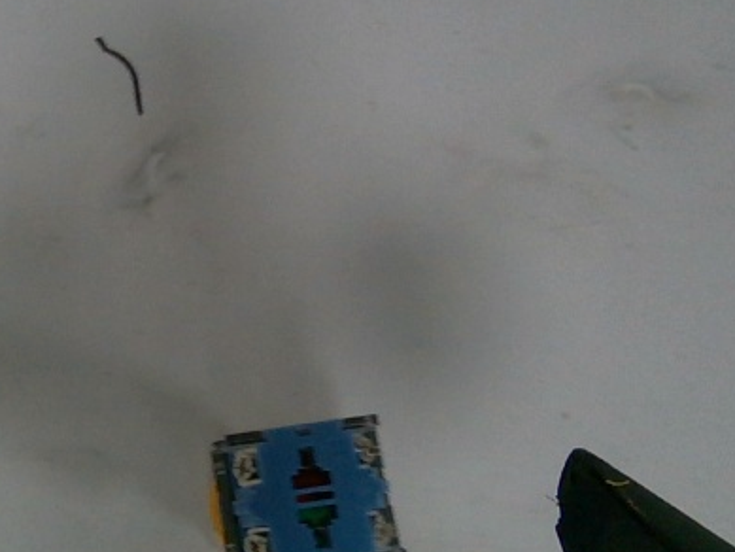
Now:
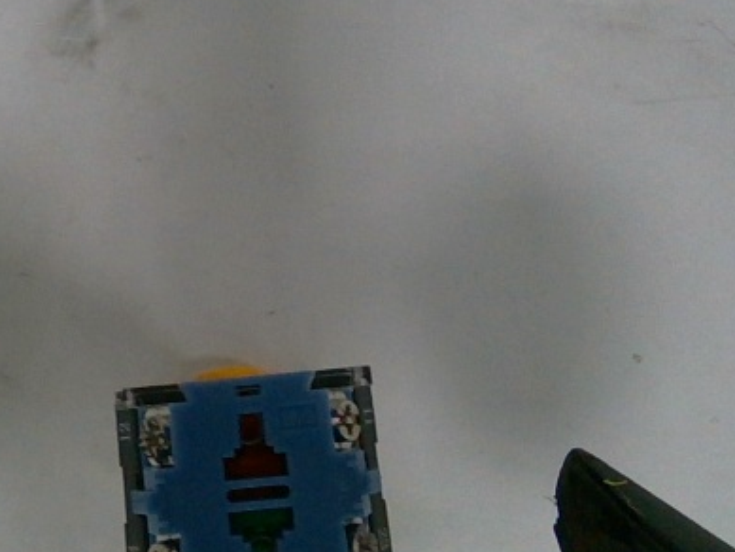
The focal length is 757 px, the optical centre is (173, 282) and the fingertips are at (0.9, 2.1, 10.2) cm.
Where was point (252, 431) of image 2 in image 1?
[308, 458]
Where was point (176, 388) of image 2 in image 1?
[259, 433]
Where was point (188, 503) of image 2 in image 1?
[271, 505]
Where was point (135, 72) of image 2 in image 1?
[181, 220]
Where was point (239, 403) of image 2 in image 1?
[298, 441]
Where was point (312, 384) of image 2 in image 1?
[342, 427]
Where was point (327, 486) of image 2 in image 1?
[356, 491]
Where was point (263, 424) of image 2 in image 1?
[314, 453]
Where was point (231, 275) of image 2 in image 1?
[263, 365]
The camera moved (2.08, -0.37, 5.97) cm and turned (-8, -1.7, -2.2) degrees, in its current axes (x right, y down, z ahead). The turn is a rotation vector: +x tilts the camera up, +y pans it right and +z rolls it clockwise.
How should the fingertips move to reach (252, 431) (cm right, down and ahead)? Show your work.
In image 1: (308, 458)
Lens distortion: small
Without the rotation = (308, 458) rotated by (8, 1.7, 2.2) degrees = (323, 355)
Shift in y = 355 − 431 = -76 px
Pixels from centre = 355 − 282 = 73 px
Depth = (focal length × move down − pixels from centre × move ahead) / shift = (757 × (-0.37) − 73 × 5.97) / (-76) = (-280.09 − 435.81) / (-76) = -715.9 / (-76) = 9.4 cm
Right of the camera = (x − centre x) × depth / focal length = (252 − 173) × 9.4 / 757 = 1.0 cm
Down from the camera = (y − centre y) × depth / focal length = (431 − 282) × 9.4 / 757 = 1.9 cm
From the fingertips = (right, down, depth) − fingertips = (1.0, 1.9, 9.4) − (0.9, 2.1, 10.2) = (0.1, -0.2, -0.8) cm
Between the fingers? yes
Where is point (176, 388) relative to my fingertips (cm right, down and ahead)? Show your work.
In image 1: (259, 433)
Lens distortion: small
Without the rotation = (259, 433) rotated by (8, 1.7, 2.2) degrees = (276, 329)
Shift in x = 276 − 176 = 100 px
Pixels from centre = 276 − 173 = 103 px
Depth = (focal length × move right − pixels from centre × move ahead) / shift = (757 × 2.08 − 103 × 5.97) / 100 = (1574.56 − 614.91) / 100 = 959.65 / 100 = 9.6 cm
Right of the camera = (x − centre x) × depth / focal length = (176 − 173) × 9.6 / 757 = 0.0 cm
Down from the camera = (y − centre y) × depth / focal length = (388 − 282) × 9.6 / 757 = 1.3 cm
From the fingertips = (right, down, depth) − fingertips = (0.0, 1.3, 9.6) − (0.9, 2.1, 10.2) = (-0.9, -0.8, -0.6) cm
Between the fingers? yes
